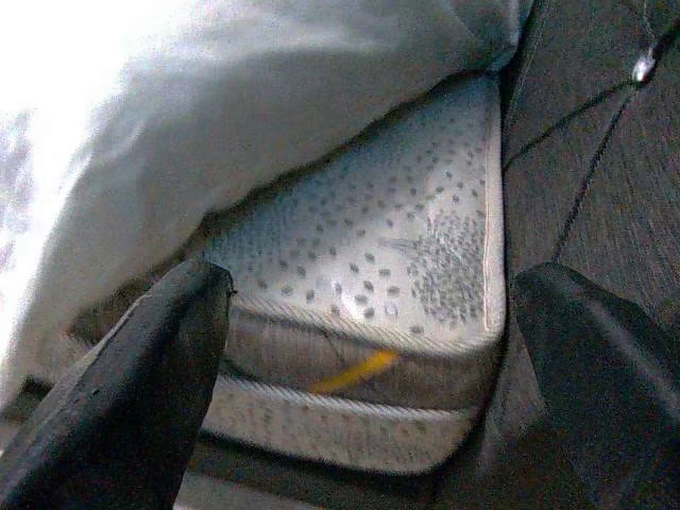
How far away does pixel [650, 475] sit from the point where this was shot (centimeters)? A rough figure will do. 6 cm.
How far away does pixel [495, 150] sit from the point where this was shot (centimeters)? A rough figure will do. 41 cm.
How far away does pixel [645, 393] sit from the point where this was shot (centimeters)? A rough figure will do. 6 cm.
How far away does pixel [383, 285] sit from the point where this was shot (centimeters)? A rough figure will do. 30 cm.
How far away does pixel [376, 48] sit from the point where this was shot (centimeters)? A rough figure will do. 33 cm.
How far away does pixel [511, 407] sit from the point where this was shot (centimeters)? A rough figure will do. 27 cm.
